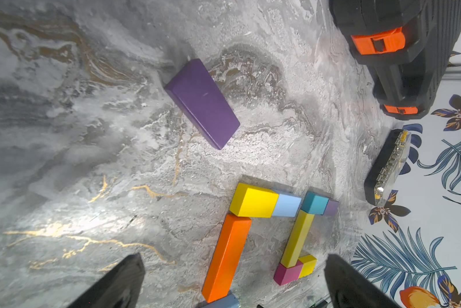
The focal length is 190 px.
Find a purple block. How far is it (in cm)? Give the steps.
Position in the image: (192, 89)
Endpoints: (179, 71), (232, 134)
Span in the image = √((232 − 179)² + (134 − 71)²) = 82 px
Physical span ≈ 6.0 cm
Distance from the camera = focal length × physical span ÷ span in the image = 190 × 6.0 ÷ 82 = 13.9 cm
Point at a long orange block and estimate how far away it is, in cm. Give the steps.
Position in the image: (236, 225)
Endpoints: (211, 301), (239, 216)
Span in the image = √((239 − 211)² + (301 − 216)²) = 89 px
Physical span ≈ 9.4 cm
Distance from the camera = focal length × physical span ÷ span in the image = 190 × 9.4 ÷ 89 = 20.1 cm
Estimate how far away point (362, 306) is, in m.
0.07
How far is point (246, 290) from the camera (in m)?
0.28
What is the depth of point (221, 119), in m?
0.15
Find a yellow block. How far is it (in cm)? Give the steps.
Position in the image: (254, 200)
Endpoints: (250, 216), (257, 186)
Span in the image = √((257 − 250)² + (216 − 186)²) = 31 px
Physical span ≈ 3.2 cm
Distance from the camera = focal length × physical span ÷ span in the image = 190 × 3.2 ÷ 31 = 19.6 cm
